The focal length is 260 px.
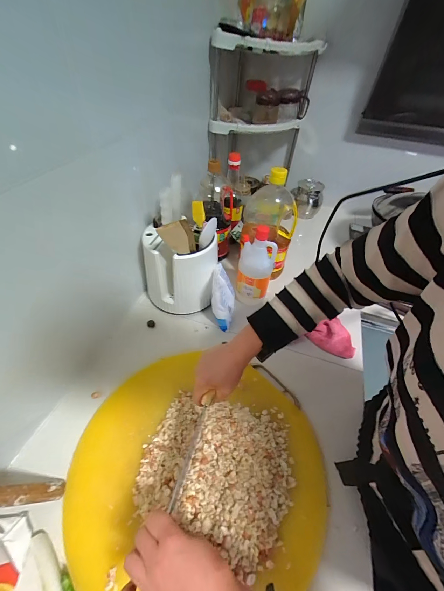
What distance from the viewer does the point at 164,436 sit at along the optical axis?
18.26 inches

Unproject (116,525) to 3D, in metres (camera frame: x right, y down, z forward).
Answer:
(-0.160, 0.347, 0.391)

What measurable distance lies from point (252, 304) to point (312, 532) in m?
0.485

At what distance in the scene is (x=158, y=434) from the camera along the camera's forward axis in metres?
0.467

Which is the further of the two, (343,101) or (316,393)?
(343,101)

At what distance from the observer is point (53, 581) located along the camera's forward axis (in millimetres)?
349

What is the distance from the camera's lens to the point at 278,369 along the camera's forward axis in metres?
0.588

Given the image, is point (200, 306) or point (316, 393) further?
point (200, 306)

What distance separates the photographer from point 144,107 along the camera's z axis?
2.583ft

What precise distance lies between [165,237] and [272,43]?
2.090ft

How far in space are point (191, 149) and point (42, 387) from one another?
100.4 centimetres

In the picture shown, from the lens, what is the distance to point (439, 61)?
0.768 meters

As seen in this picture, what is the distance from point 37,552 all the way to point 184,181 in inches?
52.31

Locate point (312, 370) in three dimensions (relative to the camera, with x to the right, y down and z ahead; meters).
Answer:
(0.208, 0.174, 0.597)

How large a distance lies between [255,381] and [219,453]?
164 millimetres

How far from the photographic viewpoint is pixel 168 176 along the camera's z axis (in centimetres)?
126.5

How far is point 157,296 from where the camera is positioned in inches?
26.22

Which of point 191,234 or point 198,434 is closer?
point 198,434

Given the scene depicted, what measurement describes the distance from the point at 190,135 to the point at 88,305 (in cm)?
75.7

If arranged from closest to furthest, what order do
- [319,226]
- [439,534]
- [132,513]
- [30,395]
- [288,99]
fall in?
[439,534], [132,513], [30,395], [288,99], [319,226]

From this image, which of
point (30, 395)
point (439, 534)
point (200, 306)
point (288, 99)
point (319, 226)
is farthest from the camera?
point (319, 226)

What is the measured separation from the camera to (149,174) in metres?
1.213

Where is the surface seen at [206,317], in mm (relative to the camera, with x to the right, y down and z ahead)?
(-41, 57, 688)
